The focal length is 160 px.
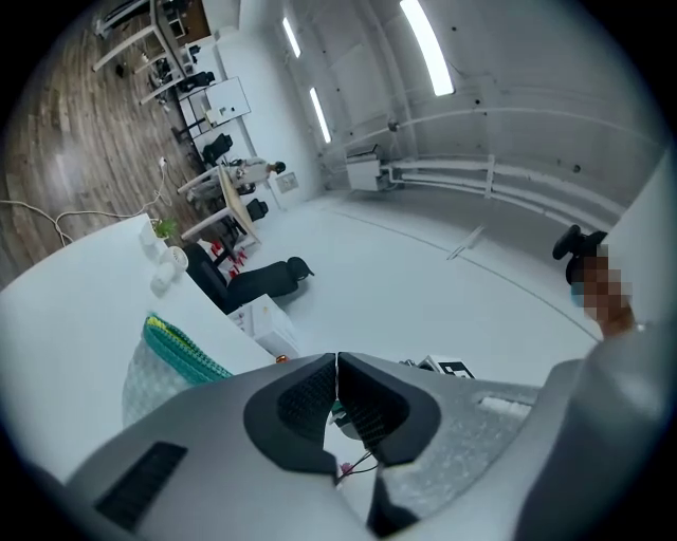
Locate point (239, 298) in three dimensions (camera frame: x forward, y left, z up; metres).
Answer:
(1.036, 0.696, -0.179)

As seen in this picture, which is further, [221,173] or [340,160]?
[340,160]

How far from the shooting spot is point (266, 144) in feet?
11.279

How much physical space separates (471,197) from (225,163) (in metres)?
5.363

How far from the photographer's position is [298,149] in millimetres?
3842

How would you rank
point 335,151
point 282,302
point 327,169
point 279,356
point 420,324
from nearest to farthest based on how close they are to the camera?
point 279,356 → point 420,324 → point 282,302 → point 335,151 → point 327,169

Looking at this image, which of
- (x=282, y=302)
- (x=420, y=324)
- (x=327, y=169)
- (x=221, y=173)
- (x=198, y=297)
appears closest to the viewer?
(x=198, y=297)

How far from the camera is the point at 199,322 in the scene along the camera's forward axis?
1.122 feet

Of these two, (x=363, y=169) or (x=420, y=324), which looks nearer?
(x=420, y=324)

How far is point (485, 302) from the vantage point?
751mm

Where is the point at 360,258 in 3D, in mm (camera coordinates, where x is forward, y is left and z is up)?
(1464, -208, 139)

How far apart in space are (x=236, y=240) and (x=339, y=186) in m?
3.140

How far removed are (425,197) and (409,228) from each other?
1115 millimetres

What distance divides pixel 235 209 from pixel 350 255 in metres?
1.493

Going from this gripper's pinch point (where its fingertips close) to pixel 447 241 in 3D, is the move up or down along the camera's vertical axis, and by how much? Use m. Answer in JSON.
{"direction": "up", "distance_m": 0.346}

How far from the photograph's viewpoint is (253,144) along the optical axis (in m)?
3.304

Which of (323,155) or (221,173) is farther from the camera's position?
(323,155)

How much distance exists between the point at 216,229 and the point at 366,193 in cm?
325.9

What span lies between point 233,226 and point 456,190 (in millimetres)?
4708

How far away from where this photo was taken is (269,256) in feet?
6.938

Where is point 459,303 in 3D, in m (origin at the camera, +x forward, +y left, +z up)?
(0.812, -0.723, -0.180)

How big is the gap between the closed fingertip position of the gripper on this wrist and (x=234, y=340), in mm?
527

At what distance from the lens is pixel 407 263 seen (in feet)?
4.010

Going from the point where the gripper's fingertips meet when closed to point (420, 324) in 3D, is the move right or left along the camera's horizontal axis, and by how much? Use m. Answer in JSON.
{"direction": "right", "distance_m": 0.449}

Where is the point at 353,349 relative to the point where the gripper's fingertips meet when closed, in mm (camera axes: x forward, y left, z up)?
(708, -80, -356)

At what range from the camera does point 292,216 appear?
3556 millimetres

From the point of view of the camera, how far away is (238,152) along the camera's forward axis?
3.265 m
